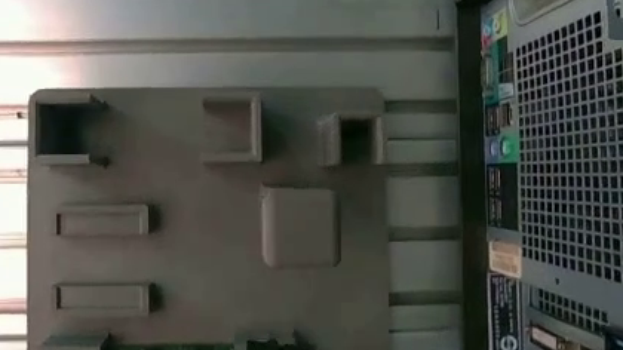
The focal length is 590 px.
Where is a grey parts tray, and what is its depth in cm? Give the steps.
Pixel: (205, 218)
Opposite edges: (28, 261), (387, 261)
Size in pixels = 387 - 28 = 359 px
Actual size: about 21.6 cm
Distance from the camera = focal length * actual size / size in pixels = 590 * 21.6 / 359 = 35.5 cm
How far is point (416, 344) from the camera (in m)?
0.360
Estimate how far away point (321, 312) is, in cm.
35.3
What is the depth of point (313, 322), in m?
0.352
